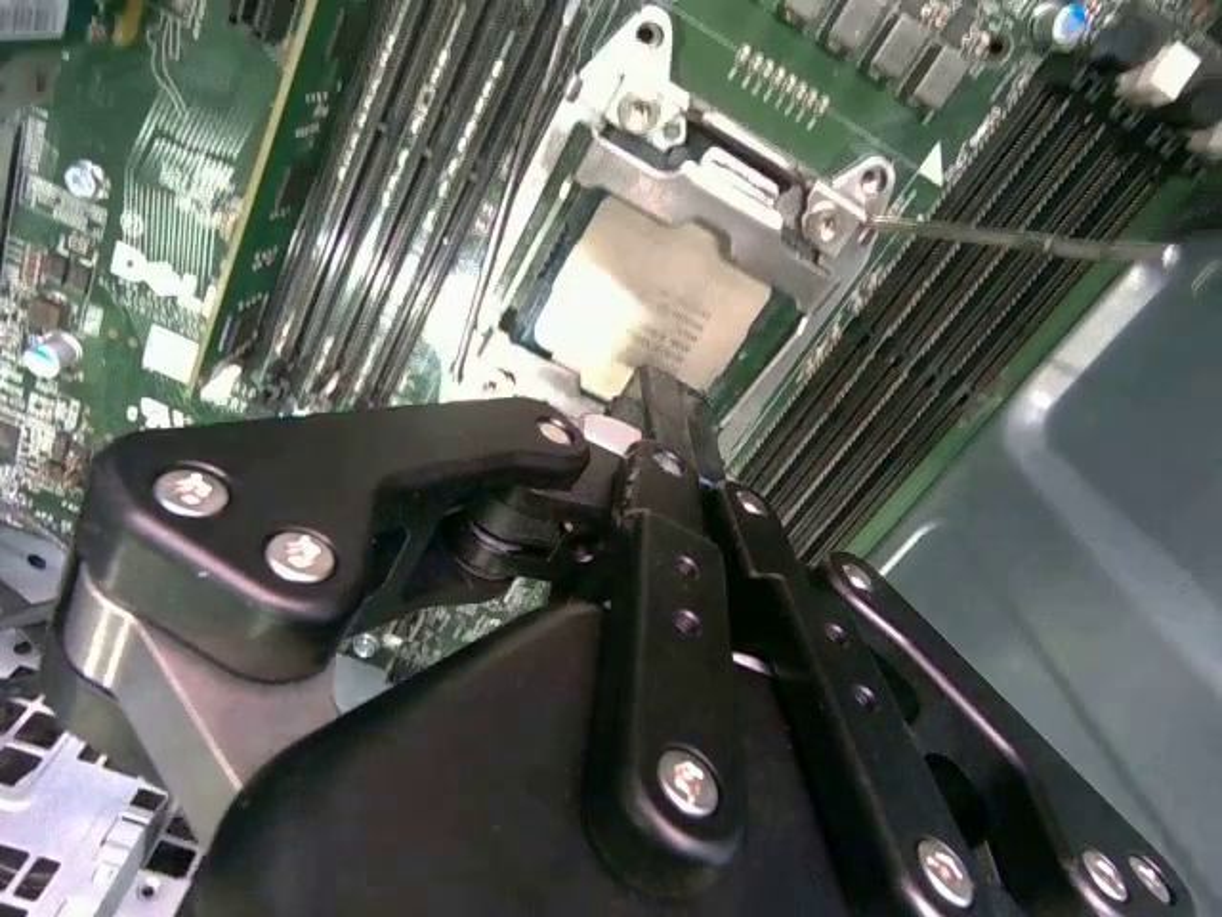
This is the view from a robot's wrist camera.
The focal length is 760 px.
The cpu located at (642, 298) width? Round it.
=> around 4 cm
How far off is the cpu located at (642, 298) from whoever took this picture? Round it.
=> around 17 cm
